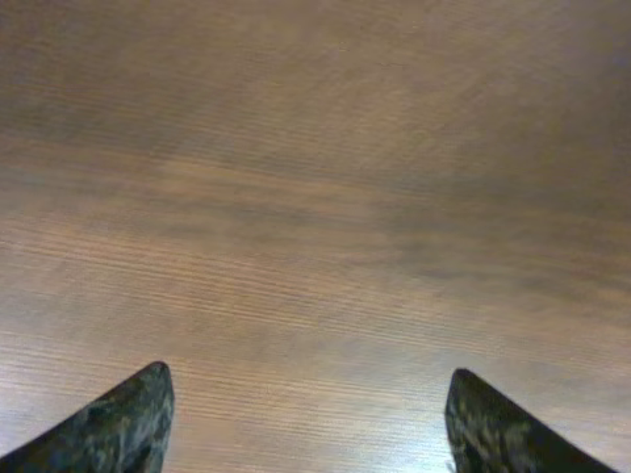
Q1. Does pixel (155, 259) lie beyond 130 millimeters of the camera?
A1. Yes

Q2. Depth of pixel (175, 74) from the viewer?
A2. About 181 millimeters

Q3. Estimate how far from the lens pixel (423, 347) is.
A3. About 198 millimeters

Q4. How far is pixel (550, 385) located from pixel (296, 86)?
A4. About 188 millimeters

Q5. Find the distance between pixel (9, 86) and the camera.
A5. About 171 millimeters

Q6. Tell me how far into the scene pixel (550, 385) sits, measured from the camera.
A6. About 208 millimeters

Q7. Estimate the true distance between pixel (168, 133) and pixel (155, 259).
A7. About 53 millimeters

